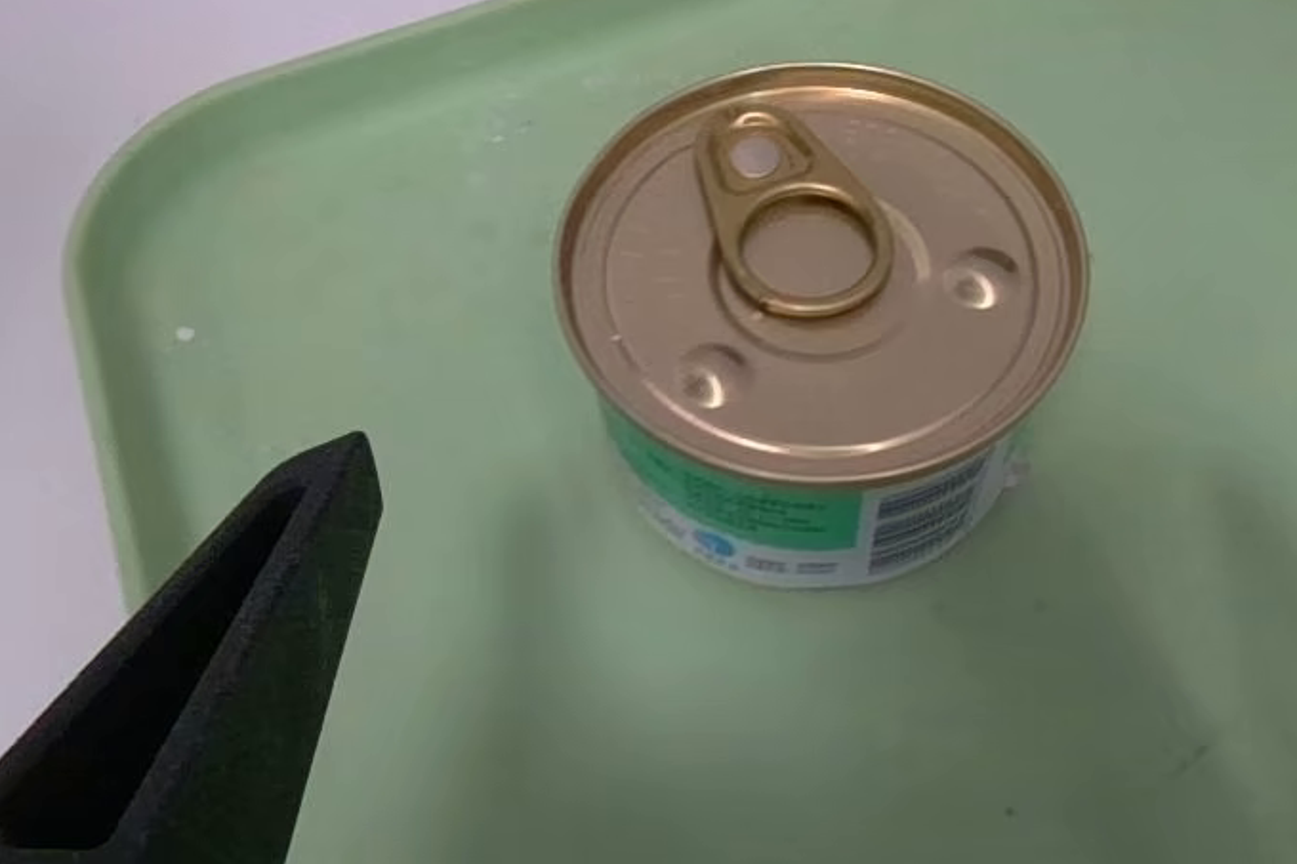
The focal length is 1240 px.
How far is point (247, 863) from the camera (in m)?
0.087
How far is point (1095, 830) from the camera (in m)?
0.156
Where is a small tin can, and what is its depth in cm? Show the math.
Position in the image: (817, 233)
Endpoints: (731, 75), (944, 550)
Size in the image = √((944 - 731)² + (550 - 75)²) = 521 px
Real size ≈ 7.2 cm
Depth = focal length × real size / size in the image = 1240 × 7.2 / 521 = 17.1 cm
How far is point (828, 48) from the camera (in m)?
0.222
